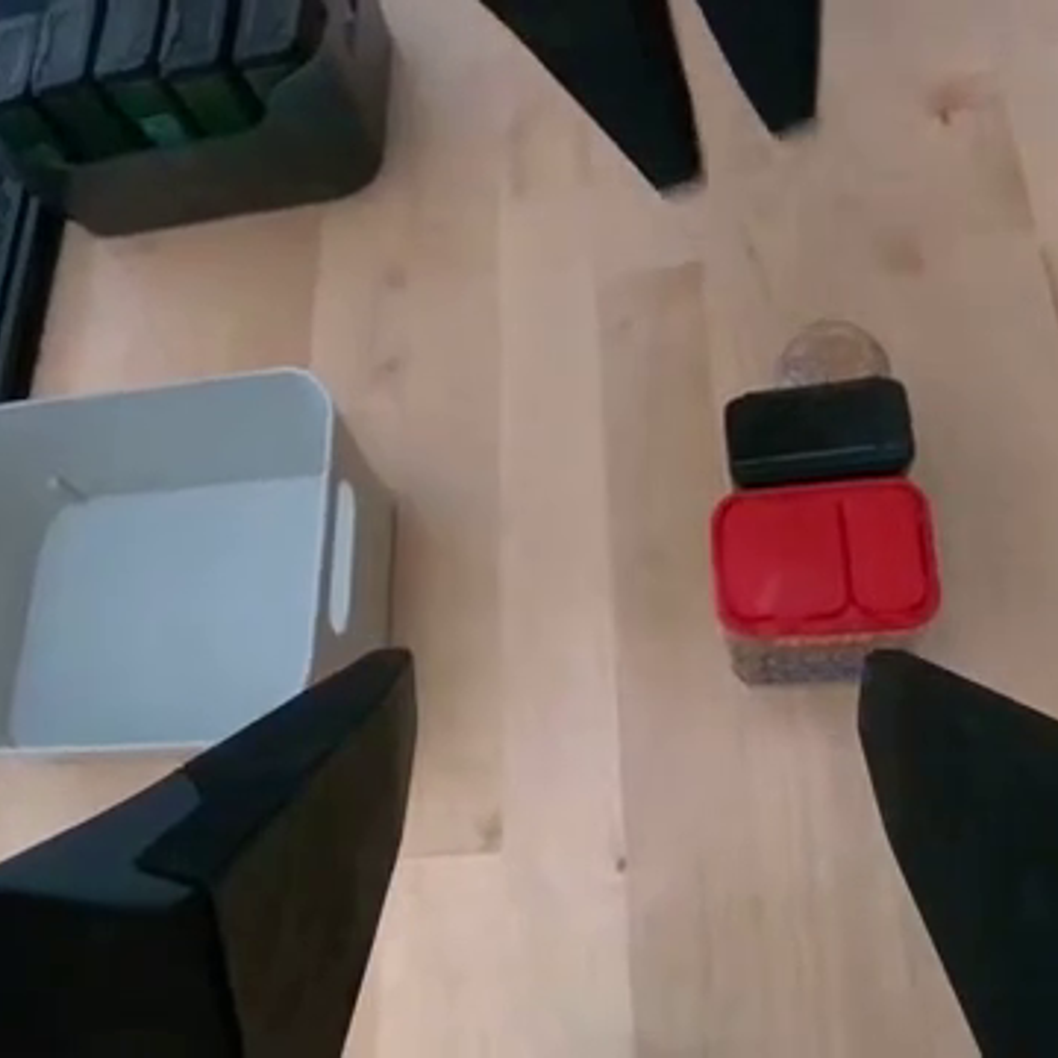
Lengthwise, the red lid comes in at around 6.4 cm.
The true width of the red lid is 4.5 cm.
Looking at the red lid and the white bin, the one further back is the white bin.
